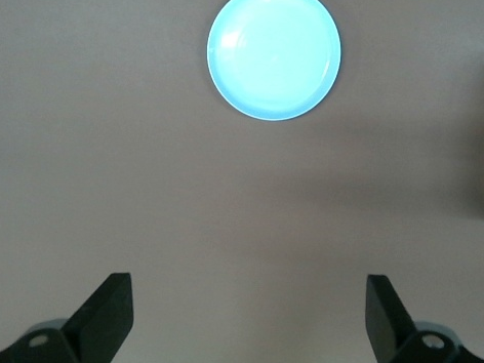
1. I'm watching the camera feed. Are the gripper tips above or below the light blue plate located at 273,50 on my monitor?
below
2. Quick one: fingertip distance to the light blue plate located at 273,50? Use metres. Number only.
0.444
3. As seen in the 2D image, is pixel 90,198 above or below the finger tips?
above
